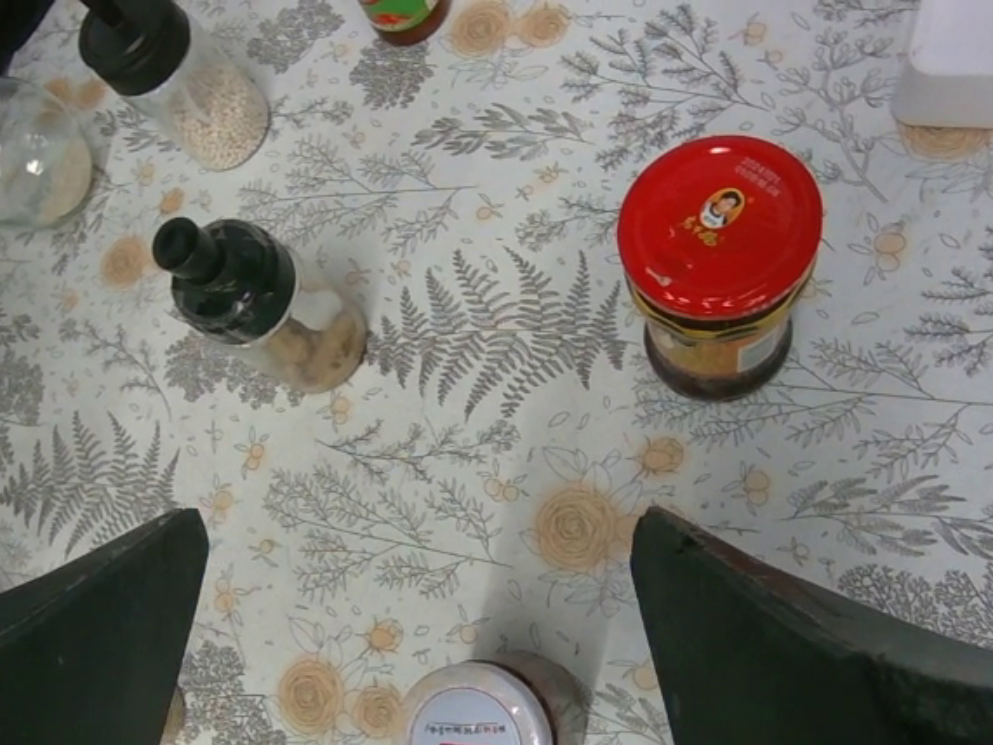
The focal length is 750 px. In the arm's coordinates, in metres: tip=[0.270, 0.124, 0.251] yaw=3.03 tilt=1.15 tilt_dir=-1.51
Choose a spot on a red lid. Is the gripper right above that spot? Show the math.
Red lid: at (722, 208)
Spot straight below the gripper: (602, 576)
Gap right in the picture ≈ 0.068 m
Gap up in the picture ≈ 0.112 m
Picture right, in the arm's axes = (cos(yaw), sin(yaw)) = (cos(3.03), sin(3.03)) = (-0.994, 0.111)
Picture up, in the arm's axes = (-sin(yaw), cos(yaw)) = (-0.111, -0.994)
Move = gap right · picture right + gap up · picture up = 0.068 · (-0.994, 0.111) + 0.112 · (-0.111, -0.994) = (-0.080, -0.104) m
Goal = tip + move = (0.270, 0.124) + (-0.080, -0.104) = (0.190, 0.020) m
Length of the move = √((-0.080)² + (-0.104)²) = 0.131 m
Lined up (within 0.02 m)? 0.131 ≥ 0.02, so no
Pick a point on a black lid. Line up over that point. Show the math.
Black lid: at (112, 39)
Spot straight below the gripper: (602, 576)
Gap right in the picture ≈ -0.236 m
Gap up in the picture ≈ 0.299 m
Picture right, in the arm's axes = (cos(yaw), sin(yaw)) = (cos(3.03), sin(3.03)) = (-0.994, 0.111)
Picture up, in the arm's axes = (-sin(yaw), cos(yaw)) = (-0.111, -0.994)
Move = gap right · picture right + gap up · picture up = -0.236 · (-0.994, 0.111) + 0.299 · (-0.111, -0.994) = (0.201, -0.323) m
Goal = tip + move = (0.270, 0.124) + (0.201, -0.323) = (0.471, -0.199) m
Length of the move = √(0.201² + (-0.323)²) = 0.380 m
Lined up already (within 0.02 m)? 0.380 ≥ 0.02, so no
